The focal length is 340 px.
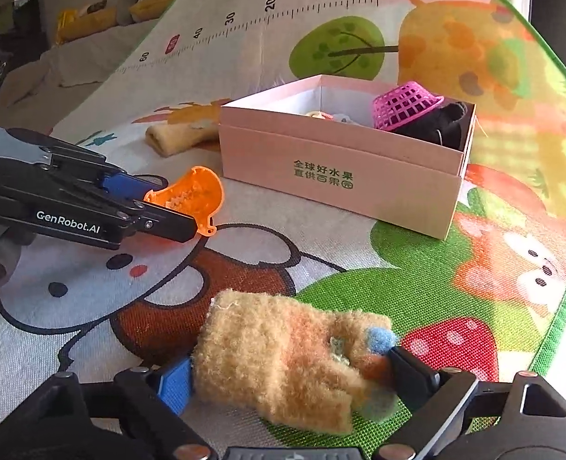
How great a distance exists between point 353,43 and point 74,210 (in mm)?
482

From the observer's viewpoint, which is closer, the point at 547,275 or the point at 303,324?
the point at 303,324

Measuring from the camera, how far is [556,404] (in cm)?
5.7

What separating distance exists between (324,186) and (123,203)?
0.149 m

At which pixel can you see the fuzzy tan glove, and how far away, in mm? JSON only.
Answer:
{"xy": [289, 365], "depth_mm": 119}

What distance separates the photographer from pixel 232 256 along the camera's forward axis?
0.732ft

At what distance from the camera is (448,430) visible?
57 millimetres

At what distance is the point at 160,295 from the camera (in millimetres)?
195

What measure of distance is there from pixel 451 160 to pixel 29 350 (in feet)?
0.935

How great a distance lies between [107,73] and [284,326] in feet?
5.866

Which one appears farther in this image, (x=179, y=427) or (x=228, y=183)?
(x=228, y=183)

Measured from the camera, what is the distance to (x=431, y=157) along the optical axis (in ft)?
0.682

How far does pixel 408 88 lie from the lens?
0.924ft

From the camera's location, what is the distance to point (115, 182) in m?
0.237

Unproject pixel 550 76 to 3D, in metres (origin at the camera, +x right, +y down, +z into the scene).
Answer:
(0.371, -0.232, 0.347)

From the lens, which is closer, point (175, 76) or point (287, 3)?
point (287, 3)

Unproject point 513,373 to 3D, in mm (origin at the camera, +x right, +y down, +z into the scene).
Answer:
(119, 70, 139)

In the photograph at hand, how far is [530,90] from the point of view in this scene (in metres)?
0.360
